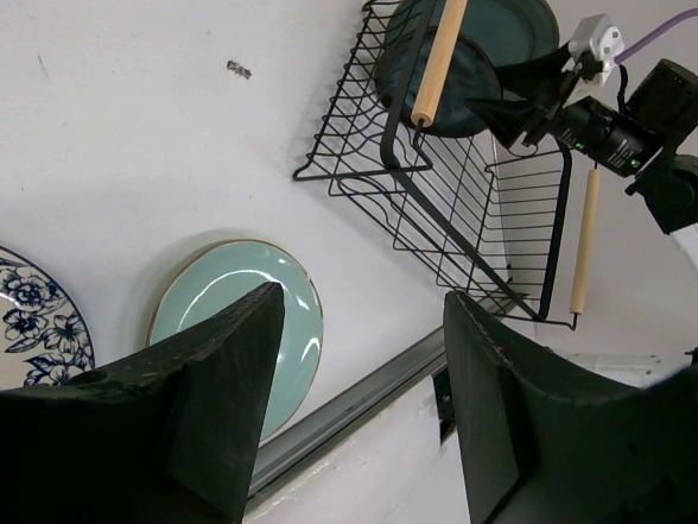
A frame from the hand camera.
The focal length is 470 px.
To withdraw sideways from the plate near x=228, y=269, should the gripper move to the left or to the right?
Options: right | left
Answer:
right
Versus the plate near x=228, y=269, is the painted flower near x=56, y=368 further right or further left in the image?
Options: left | right
Answer:
left
Moving the gripper 400 mm ahead, are its fingertips carried past the plate near x=228, y=269?
Options: No | Yes
Answer:
Yes
